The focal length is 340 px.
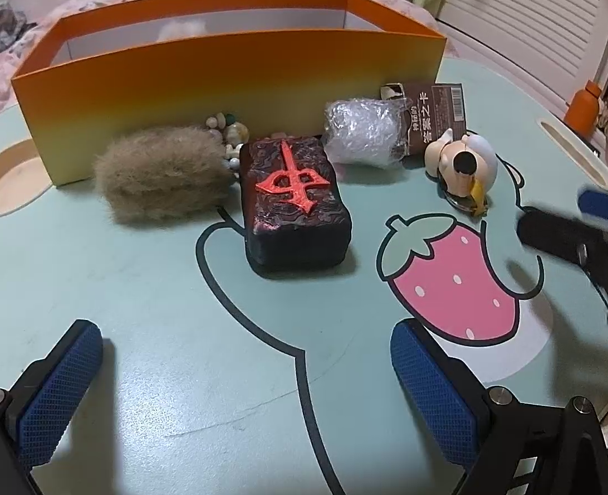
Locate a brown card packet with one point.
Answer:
(435,116)

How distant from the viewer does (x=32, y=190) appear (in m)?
0.16

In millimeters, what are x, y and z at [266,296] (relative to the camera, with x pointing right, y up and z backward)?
(-14, -19, -132)

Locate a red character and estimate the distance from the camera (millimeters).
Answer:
(297, 198), 123 millimeters

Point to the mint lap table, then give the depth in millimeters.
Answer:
(148,364), 108 millimeters

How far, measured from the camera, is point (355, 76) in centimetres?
17.0

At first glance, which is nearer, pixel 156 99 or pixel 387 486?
pixel 387 486

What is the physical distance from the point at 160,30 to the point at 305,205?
0.20 metres

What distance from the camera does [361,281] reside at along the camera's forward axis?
14.1 cm

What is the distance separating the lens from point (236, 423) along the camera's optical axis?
0.329 ft

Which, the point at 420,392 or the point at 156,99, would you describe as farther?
the point at 156,99

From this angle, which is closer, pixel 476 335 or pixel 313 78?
pixel 476 335

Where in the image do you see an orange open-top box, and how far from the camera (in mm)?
(226, 79), 145 mm

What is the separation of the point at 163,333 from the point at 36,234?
0.09 m

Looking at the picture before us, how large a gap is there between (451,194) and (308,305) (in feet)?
0.36

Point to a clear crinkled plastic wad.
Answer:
(362, 132)

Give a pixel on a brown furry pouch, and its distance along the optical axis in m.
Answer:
(162, 174), 0.130 m

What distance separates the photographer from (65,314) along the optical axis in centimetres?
11.3

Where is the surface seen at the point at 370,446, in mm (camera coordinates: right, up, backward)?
(24, -66, -100)

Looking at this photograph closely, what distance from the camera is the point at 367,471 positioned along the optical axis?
94 mm

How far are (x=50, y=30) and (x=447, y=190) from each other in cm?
26.5

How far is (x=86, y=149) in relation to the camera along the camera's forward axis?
142 mm

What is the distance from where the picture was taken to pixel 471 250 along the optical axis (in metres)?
0.16
